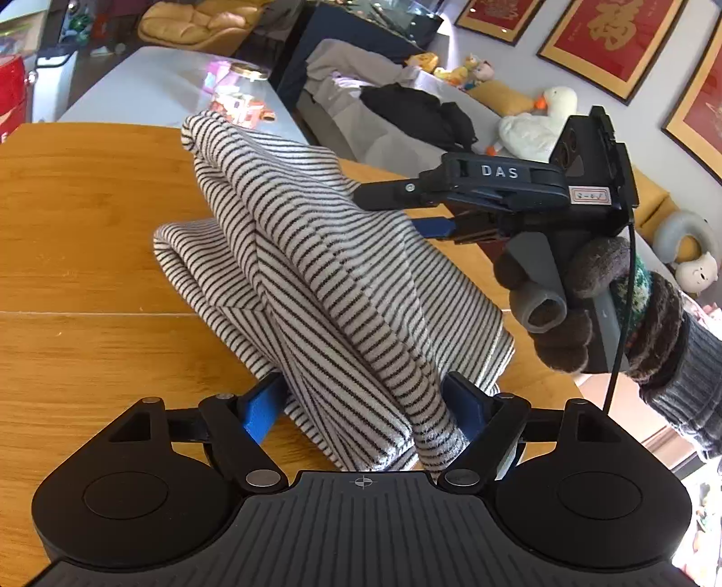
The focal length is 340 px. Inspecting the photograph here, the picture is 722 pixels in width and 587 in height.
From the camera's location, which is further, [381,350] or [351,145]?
[351,145]

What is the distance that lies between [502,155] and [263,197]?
1635mm

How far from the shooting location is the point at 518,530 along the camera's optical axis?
4.5 centimetres

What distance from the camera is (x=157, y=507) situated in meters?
0.045

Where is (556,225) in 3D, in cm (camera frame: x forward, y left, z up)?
(17.1, -11.3, 4.3)

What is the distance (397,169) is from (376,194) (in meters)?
1.087

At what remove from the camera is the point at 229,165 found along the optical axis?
12.1 centimetres

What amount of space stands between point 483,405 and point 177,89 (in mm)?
1004

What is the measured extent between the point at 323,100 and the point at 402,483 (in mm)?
2009

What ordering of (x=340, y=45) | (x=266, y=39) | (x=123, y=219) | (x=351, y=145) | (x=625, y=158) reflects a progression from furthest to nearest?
(x=266, y=39) → (x=340, y=45) → (x=351, y=145) → (x=123, y=219) → (x=625, y=158)

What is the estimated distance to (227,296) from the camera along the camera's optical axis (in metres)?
0.135

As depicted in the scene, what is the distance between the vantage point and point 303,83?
2.027 metres

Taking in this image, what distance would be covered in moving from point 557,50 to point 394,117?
1.185 meters

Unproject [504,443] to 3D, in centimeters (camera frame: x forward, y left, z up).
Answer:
(7.2, -3.5, -3.5)

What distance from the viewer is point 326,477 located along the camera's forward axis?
60 millimetres

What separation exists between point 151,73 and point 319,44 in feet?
5.100

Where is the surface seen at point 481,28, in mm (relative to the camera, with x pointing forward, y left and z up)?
(1703, -844, 1904)

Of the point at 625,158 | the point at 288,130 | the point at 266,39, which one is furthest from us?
the point at 266,39

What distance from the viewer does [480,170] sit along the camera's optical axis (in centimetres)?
14.8

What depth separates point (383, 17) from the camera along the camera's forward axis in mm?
1895

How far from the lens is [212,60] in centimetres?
107.0

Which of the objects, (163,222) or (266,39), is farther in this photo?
(266,39)

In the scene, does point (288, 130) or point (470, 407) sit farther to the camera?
point (288, 130)
